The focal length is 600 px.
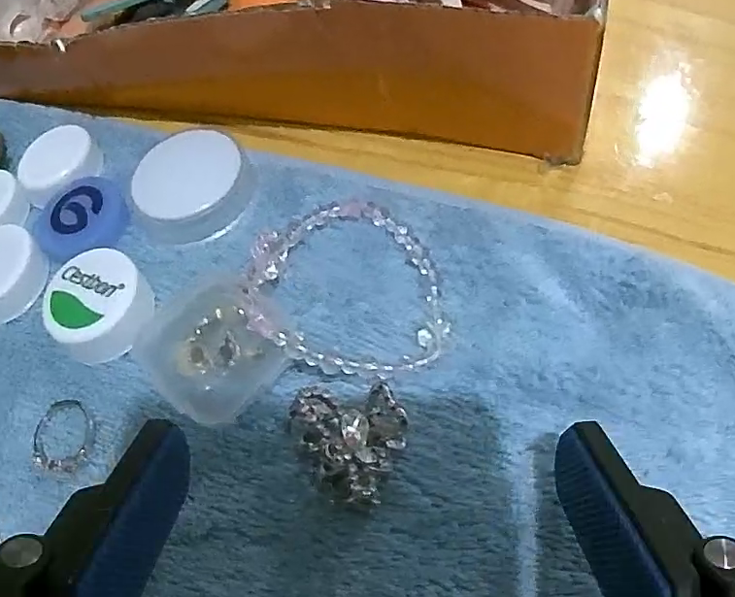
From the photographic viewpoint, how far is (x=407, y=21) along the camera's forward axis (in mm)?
141

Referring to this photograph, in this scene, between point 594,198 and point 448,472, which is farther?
point 594,198

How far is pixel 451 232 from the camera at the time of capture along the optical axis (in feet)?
0.53

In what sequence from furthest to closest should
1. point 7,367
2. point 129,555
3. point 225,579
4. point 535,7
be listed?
1. point 535,7
2. point 7,367
3. point 225,579
4. point 129,555

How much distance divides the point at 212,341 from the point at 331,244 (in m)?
0.04

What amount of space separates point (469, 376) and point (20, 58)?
0.652ft

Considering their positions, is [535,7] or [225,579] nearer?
[225,579]

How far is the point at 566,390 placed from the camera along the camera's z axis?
0.439 ft

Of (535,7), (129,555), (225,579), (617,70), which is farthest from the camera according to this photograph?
(617,70)

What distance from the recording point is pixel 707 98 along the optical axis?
19.1 cm

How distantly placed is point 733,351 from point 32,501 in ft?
0.60

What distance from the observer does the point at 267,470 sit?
13.3 cm

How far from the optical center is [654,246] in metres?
0.16

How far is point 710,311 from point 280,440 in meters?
0.11

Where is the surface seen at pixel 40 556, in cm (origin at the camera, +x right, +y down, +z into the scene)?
(-4.3, 3.5, 6.6)

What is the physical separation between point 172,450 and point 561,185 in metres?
0.14

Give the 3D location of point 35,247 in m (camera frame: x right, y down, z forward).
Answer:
(-0.103, -0.015, 0.165)

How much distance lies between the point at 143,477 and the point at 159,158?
0.380 ft

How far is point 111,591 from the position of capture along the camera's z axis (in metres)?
0.07

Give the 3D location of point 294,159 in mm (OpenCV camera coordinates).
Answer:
(-23, -44, 186)

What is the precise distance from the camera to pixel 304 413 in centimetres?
12.3

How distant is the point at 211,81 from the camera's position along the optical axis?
183 mm

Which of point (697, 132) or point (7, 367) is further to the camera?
point (697, 132)
